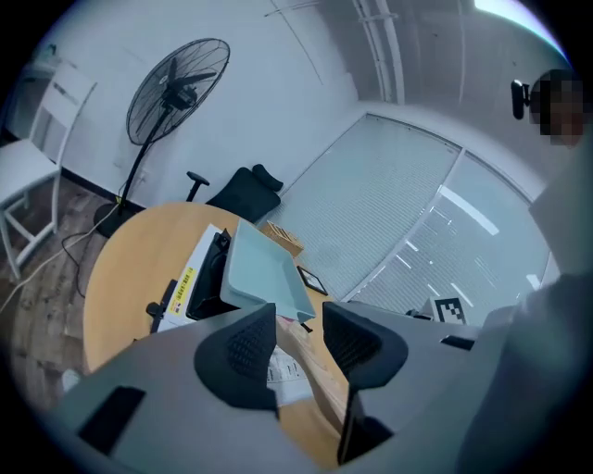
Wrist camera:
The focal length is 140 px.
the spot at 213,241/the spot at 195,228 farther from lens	the spot at 195,228
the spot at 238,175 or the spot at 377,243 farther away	the spot at 238,175
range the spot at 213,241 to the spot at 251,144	114.6 centimetres
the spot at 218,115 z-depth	77.4 centimetres
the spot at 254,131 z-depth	99.6 centimetres
